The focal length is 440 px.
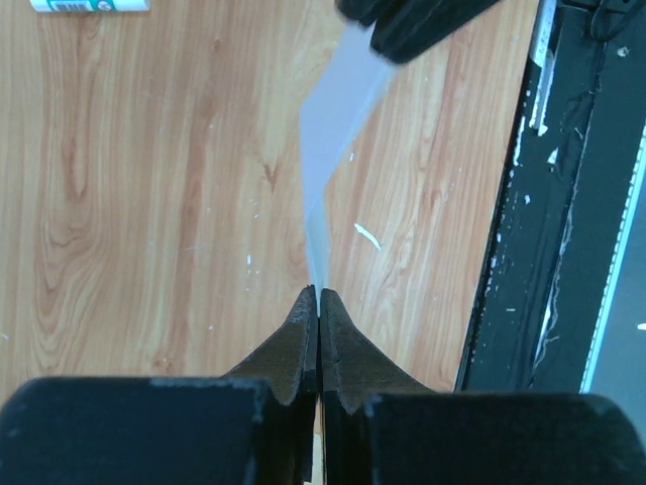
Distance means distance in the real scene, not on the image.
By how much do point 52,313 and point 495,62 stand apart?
0.44 m

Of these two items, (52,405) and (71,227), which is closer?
(52,405)

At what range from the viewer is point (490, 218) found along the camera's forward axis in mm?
396

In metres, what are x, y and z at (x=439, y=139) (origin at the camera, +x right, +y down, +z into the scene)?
(0.102, -0.089, 0.381)

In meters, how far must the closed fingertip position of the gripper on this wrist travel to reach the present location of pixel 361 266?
0.25

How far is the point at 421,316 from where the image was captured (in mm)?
405

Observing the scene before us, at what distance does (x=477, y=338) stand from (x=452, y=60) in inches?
9.97

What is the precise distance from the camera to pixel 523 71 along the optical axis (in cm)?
37.8

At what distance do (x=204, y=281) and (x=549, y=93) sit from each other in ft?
1.13

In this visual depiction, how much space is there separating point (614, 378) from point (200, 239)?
42.6 centimetres

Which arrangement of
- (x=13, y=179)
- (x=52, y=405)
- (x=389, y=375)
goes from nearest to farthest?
1. (x=52, y=405)
2. (x=389, y=375)
3. (x=13, y=179)

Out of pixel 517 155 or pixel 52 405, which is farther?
pixel 517 155

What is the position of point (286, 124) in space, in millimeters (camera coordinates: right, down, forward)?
(-31, -98, 367)

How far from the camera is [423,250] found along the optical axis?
1.297 ft

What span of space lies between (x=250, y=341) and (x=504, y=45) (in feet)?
1.11

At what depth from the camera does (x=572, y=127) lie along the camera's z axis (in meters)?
0.39

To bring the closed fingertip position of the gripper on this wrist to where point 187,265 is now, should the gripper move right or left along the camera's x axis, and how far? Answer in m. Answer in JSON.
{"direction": "left", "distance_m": 0.116}

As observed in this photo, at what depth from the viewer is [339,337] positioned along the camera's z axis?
0.10 meters

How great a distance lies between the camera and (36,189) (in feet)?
1.16

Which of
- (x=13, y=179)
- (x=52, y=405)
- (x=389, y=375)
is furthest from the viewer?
(x=13, y=179)

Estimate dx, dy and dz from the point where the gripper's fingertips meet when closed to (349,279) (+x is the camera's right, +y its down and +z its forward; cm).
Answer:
(2.5, 1.4, 24.4)

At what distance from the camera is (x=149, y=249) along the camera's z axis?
37.1 cm

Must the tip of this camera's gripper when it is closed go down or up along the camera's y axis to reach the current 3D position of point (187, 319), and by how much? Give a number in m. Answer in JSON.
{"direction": "down", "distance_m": 0.049}

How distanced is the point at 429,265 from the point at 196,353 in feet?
0.74

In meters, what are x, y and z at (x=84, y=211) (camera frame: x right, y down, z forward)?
(-0.198, -0.026, 0.361)

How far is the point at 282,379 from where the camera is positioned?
0.07 meters
